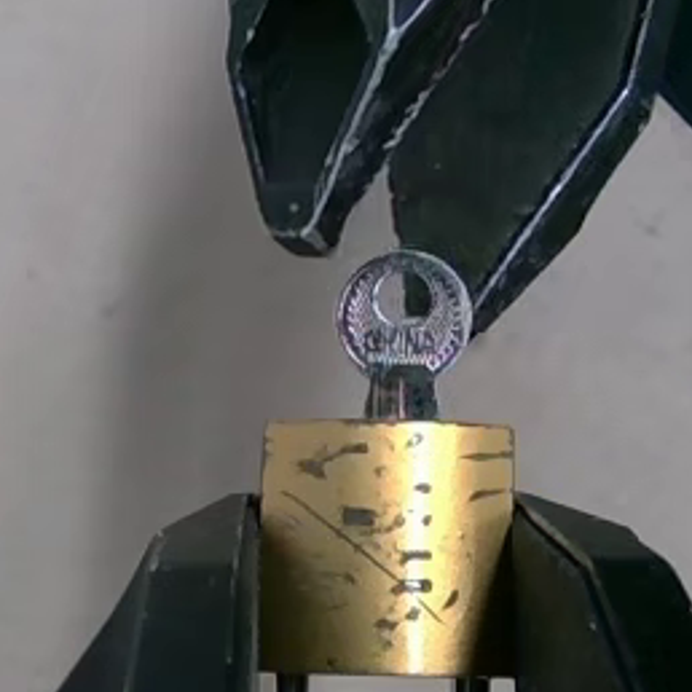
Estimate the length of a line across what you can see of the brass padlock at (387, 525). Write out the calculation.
Actual size ~ 2.1 cm
Edges: (387, 419), (387, 674)
Apparent size = 674 - 419 = 255 px
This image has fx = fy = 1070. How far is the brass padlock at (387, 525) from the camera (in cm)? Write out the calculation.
Distance from the camera = focal length * actual size / apparent size = 1070 * 2.1 / 255 = 8.8 cm
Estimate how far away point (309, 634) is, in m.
0.089
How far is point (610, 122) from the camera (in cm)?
9.5
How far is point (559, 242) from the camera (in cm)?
9.9
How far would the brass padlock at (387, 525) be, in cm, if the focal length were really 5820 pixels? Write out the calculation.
Distance from the camera = focal length * actual size / apparent size = 5820 * 2.1 / 255 = 47.9 cm
